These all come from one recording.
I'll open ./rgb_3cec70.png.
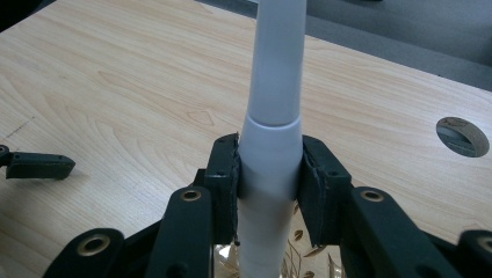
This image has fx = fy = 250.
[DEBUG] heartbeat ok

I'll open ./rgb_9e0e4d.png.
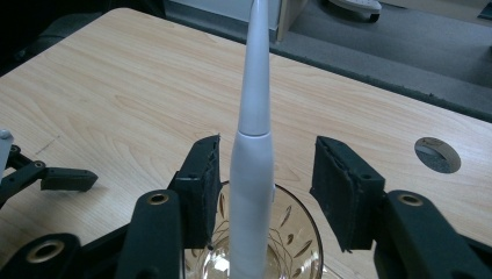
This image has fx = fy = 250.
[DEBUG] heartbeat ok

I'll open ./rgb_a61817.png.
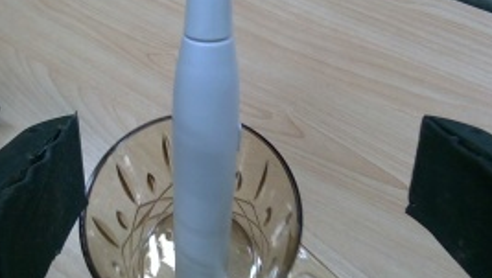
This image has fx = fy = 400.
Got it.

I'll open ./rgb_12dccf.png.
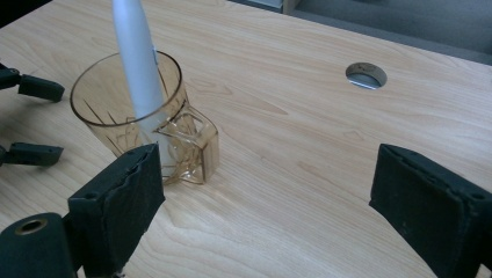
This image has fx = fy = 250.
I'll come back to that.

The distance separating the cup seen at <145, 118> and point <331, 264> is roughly 0.175 metres.
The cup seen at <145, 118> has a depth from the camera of 0.158 metres.
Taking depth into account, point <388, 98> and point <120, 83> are 0.282 metres apart.
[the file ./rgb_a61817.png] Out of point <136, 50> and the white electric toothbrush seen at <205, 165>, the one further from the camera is point <136, 50>.
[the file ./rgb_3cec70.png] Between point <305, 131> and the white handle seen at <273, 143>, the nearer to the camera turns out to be the white handle seen at <273, 143>.
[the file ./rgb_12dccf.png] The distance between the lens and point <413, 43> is 1.255 metres.
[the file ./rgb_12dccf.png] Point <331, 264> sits 0.196 metres from the camera.
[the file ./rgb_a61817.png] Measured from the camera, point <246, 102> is 0.282 metres away.
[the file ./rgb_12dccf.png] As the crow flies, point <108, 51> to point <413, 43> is 1.416 metres.
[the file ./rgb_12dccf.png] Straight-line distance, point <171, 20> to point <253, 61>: 0.167 metres.
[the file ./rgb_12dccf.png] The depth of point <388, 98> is 0.292 metres.
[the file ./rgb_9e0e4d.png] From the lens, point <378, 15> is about 1.551 metres away.
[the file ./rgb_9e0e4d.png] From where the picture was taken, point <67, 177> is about 0.226 metres away.
